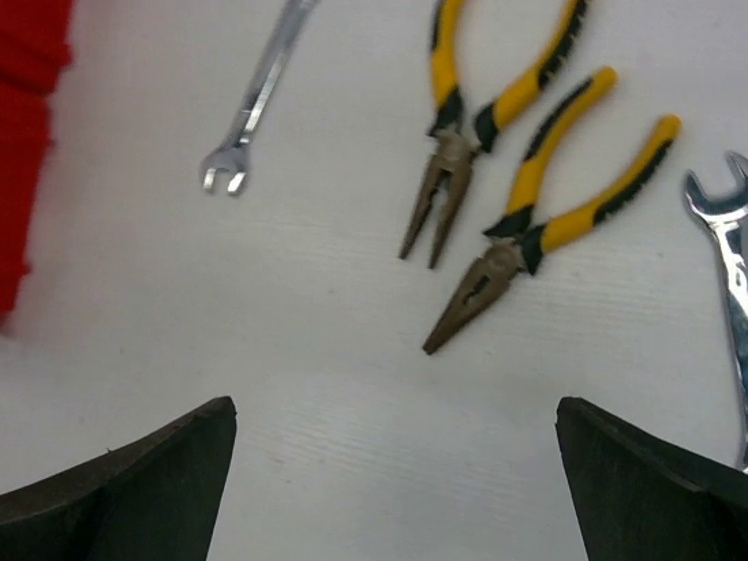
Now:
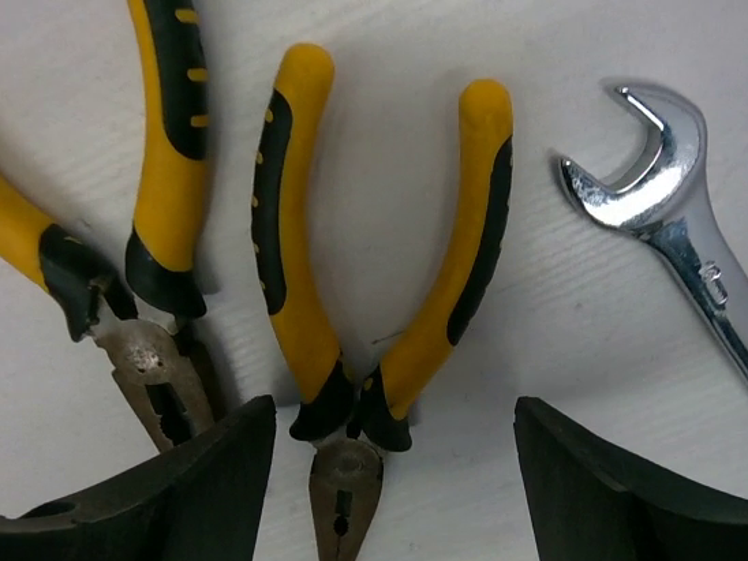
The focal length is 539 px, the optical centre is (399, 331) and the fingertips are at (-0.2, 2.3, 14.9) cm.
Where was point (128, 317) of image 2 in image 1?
[459, 135]
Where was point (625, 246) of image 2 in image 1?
[701, 234]
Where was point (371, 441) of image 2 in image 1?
[521, 254]
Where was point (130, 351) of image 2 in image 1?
[449, 148]
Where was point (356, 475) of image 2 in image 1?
[499, 271]
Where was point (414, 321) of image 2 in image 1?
[576, 209]
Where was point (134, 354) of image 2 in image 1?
[449, 151]
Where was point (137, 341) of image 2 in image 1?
[455, 145]
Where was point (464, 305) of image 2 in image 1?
[608, 206]
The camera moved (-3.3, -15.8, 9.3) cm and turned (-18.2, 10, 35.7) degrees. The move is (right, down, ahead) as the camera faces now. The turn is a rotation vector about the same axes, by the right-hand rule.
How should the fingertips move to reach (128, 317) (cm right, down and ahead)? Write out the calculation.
In image 1: (459, 135)
Lens distortion: small
With the camera's turn undone = (459, 135) rotated by (18.2, -10, -35.7) degrees = (160, -53)
Disparity in y = -53 - 317 = -370 px
Pixels from centre = -53 - 331 = -384 px
Depth = (focal length * move down - pixels from centre * move ahead) / disparity = (539 * (-15.8) - (-384) * 9.3) / (-370) = (-8516.2 - (-3571.2)) / (-370) = -4945 / (-370) = 13.4 cm
Right of the camera = (x - centre x) * depth / focal length = (128 - 399) * 13.4 / 539 = -6.7 cm
Down from the camera = (y - centre y) * depth / focal length = (317 - 331) * 13.4 / 539 = -0.3 cm
Offset = (right, down, depth) - fingertips = (-6.7, -0.3, 13.4) - (-0.2, 2.3, 14.9) = (-6.5, -2.6, -1.5) cm
Between the fingers? no
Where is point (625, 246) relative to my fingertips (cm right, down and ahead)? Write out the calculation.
In image 1: (701, 234)
Lens distortion: small
With the camera's turn undone = (701, 234) rotated by (18.2, -10, -35.7) degrees = (455, -89)
Disparity in y = -89 - 246 = -335 px
Pixels from centre = -89 - 331 = -420 px
Depth = (focal length * move down - pixels from centre * move ahead) / disparity = (539 * (-15.8) - (-420) * 9.3) / (-335) = (-8516.2 - (-3906)) / (-335) = -4610.2 / (-335) = 13.8 cm
Right of the camera = (x - centre x) * depth / focal length = (625 - 399) * 13.8 / 539 = 5.8 cm
Down from the camera = (y - centre y) * depth / focal length = (246 - 331) * 13.8 / 539 = -2.2 cm
Offset = (right, down, depth) - fingertips = (5.8, -2.2, 13.8) - (-0.2, 2.3, 14.9) = (6.0, -4.5, -1.1) cm
Between the fingers? no
